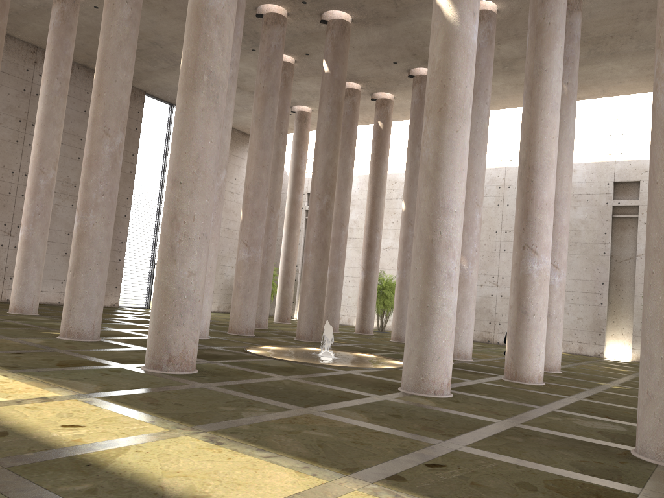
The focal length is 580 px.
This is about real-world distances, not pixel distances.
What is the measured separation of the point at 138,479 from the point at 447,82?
25.3ft

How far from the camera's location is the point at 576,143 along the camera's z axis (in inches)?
992

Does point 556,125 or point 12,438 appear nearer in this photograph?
point 12,438

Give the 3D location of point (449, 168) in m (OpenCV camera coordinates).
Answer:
(1.90, -1.31, 9.34)

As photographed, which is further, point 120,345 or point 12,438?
point 120,345

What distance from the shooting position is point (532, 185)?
12354 mm

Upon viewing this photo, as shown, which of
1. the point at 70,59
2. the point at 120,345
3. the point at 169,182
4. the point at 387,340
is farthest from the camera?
the point at 387,340

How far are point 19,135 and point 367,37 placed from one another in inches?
568

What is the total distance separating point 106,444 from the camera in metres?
4.79

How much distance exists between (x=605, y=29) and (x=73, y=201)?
70.9 ft

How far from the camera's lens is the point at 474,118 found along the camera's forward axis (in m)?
16.7

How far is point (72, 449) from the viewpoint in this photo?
456 cm

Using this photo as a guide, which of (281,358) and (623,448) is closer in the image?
(623,448)

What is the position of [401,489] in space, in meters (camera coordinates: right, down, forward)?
(0.52, 1.82, 4.34)

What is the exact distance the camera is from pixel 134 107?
90.1 ft

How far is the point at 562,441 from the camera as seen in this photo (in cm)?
660

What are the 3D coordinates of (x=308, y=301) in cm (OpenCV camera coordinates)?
(-71, 160, 1766)

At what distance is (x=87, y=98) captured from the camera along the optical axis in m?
25.5

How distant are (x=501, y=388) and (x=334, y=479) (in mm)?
7171

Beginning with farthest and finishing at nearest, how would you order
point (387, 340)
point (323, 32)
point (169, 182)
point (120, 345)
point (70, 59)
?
point (387, 340), point (323, 32), point (70, 59), point (120, 345), point (169, 182)

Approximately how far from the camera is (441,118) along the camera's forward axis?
9.45 m

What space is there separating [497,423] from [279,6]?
15.7 m

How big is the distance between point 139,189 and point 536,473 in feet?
85.6
